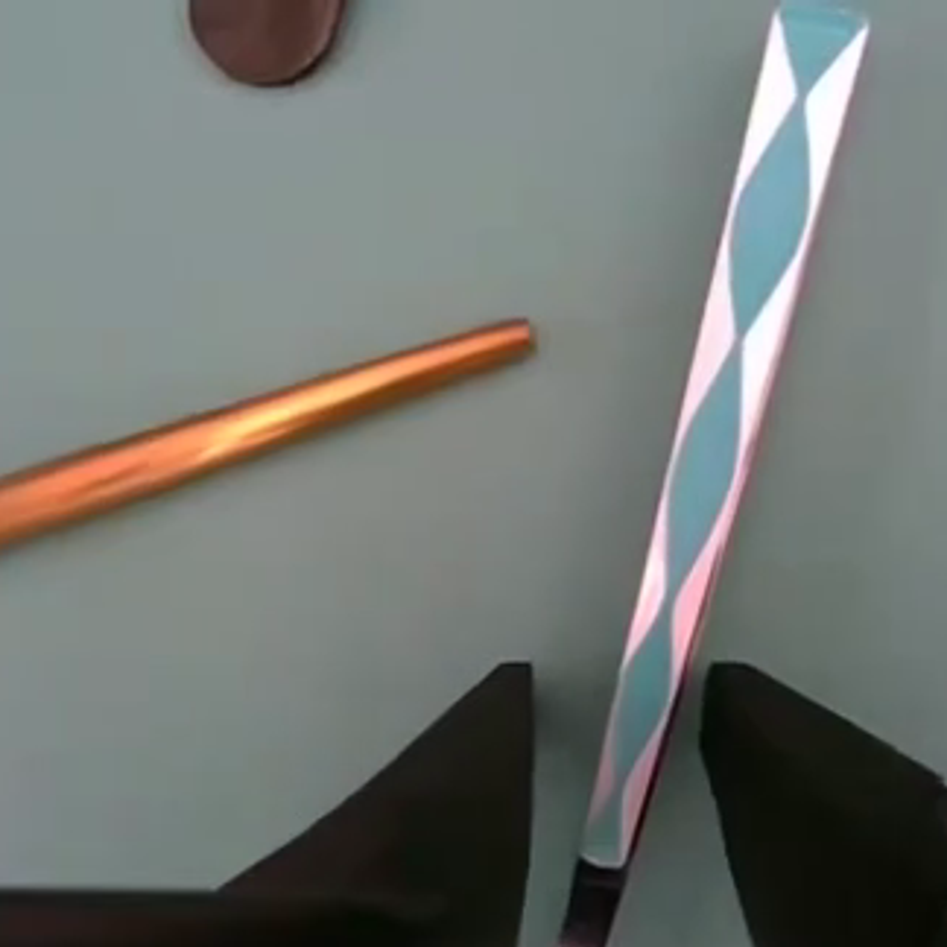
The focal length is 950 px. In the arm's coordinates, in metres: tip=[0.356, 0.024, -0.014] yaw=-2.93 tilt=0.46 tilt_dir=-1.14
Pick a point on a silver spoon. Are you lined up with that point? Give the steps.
Silver spoon: pixel (714, 466)
Where the gripper would land: (619, 702)
Error right in the picture ≈ 0.011 m
Error up in the picture ≈ 0.026 m
Picture right, in the arm's axes = (cos(yaw), sin(yaw)) = (cos(-2.93), sin(-2.93)) = (-0.978, -0.210)
Picture up, in the arm's axes = (-sin(yaw), cos(yaw)) = (0.210, -0.978)
Move = error right × picture right + error up × picture up = 0.011 × (-0.978, -0.210) + 0.026 × (0.210, -0.978) = (-0.005, -0.028) m
Target = tip + move = (0.356, 0.024) + (-0.005, -0.028) = (0.351, -0.004) m
Distance to move = √((-0.005)² + (-0.028)²) = 0.028 m
Lined up (within 0.02 m)? 0.028 ≥ 0.02, so no
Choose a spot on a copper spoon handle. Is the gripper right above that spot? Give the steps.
Copper spoon handle: pixel (54, 504)
Where the gripper would land: (619, 702)
Error right in the picture ≈ -0.064 m
Error up in the picture ≈ 0.023 m
Picture right, in the arm's axes = (cos(yaw), sin(yaw)) = (cos(-2.93), sin(-2.93)) = (-0.978, -0.210)
Picture up, in the arm's axes = (-sin(yaw), cos(yaw)) = (0.210, -0.978)
Move = error right × picture right + error up × picture up = -0.064 × (-0.978, -0.210) + 0.023 × (0.210, -0.978) = (0.067, -0.009) m
Target = tip + move = (0.356, 0.024) + (0.067, -0.009) = (0.423, 0.015) m
Distance to move = √(0.067² + (-0.009)²) = 0.068 m
Lined up (within 0.02 m)? 0.068 ≥ 0.02, so no
